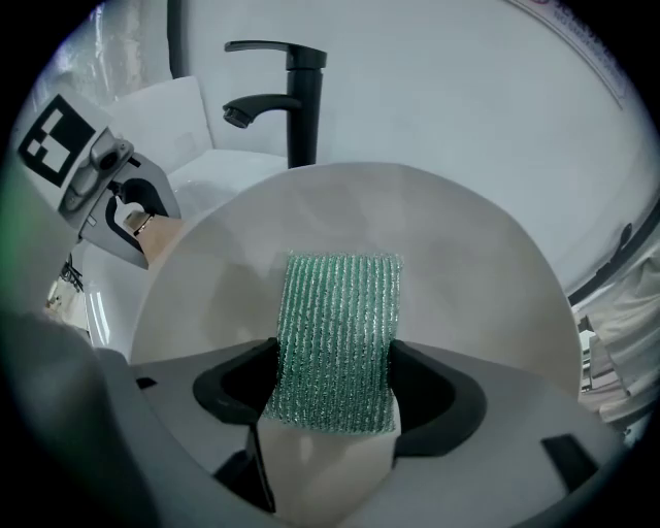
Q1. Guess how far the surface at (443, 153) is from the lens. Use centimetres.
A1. 17.1 centimetres

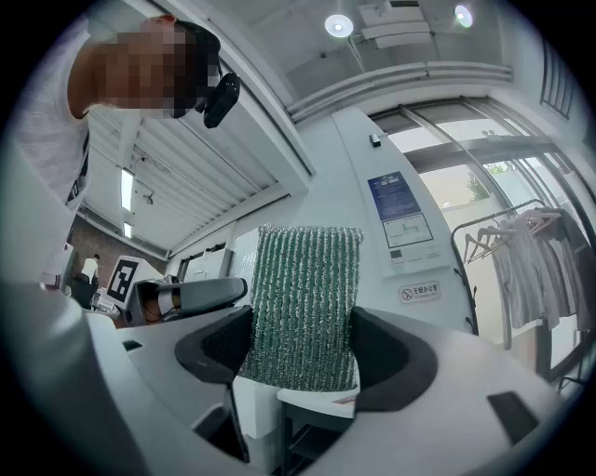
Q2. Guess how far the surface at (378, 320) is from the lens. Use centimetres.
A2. 6.0 centimetres

